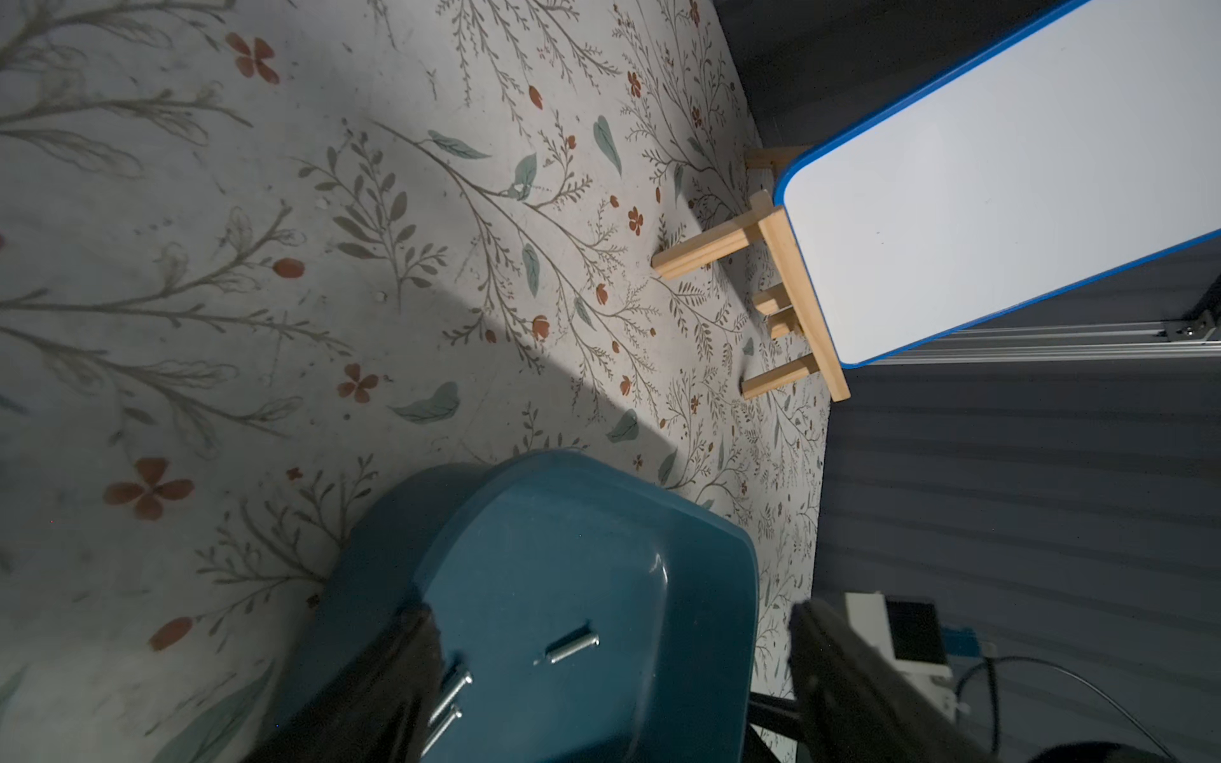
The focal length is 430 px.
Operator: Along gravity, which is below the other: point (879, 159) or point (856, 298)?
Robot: point (856, 298)
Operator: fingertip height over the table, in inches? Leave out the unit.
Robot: 3.9
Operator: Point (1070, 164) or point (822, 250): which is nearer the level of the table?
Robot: point (822, 250)
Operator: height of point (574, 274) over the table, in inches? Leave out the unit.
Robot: 0.0
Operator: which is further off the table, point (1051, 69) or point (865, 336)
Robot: point (1051, 69)
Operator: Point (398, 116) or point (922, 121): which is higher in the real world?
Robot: point (922, 121)
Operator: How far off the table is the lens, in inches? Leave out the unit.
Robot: 6.2
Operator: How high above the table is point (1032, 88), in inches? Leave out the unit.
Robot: 7.6
